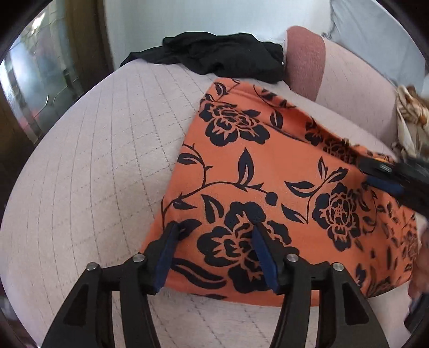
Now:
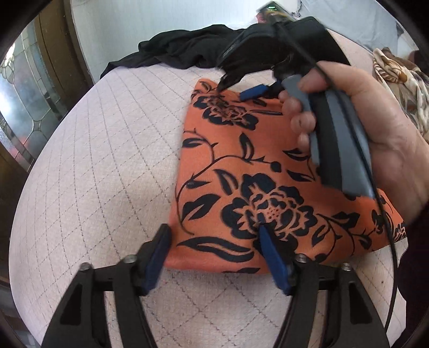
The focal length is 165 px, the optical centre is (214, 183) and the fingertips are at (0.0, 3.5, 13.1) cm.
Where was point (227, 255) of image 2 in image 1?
[196, 280]
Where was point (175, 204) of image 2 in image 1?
[160, 219]
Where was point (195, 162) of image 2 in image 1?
[186, 181]
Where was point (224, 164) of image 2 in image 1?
[213, 191]
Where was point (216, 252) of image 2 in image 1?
[187, 275]
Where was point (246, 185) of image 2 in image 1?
[234, 214]
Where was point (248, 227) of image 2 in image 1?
[226, 254]
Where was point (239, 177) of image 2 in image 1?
[226, 205]
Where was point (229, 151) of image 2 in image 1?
[223, 176]
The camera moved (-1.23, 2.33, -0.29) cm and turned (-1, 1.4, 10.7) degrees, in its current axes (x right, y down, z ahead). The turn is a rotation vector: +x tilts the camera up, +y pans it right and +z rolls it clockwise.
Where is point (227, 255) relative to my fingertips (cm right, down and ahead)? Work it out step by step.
In image 1: (196, 280)
Lens distortion: too large to triangulate
Estimated depth ≈ 11.2 cm
Right of the camera ≈ 1.0 cm
Down from the camera ≈ 5.3 cm
Offset = (right, down, depth) − fingertips = (1.0, 5.3, 11.2) − (0.0, 3.5, 13.1) = (1.0, 1.8, -1.9) cm
Between the fingers? maybe
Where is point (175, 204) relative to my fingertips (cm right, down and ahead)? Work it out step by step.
In image 1: (160, 219)
Lens distortion: too large to triangulate
Estimated depth ≈ 13.5 cm
Right of the camera = (x − centre x) × depth / focal length = (175 − 214) × 13.5 / 165 = -3.2 cm
Down from the camera = (y − centre y) × depth / focal length = (204 − 183) × 13.5 / 165 = 1.7 cm
Offset = (right, down, depth) − fingertips = (-3.2, 1.7, 13.5) − (0.0, 3.5, 13.1) = (-3.2, -1.8, 0.4) cm
Between the fingers? maybe
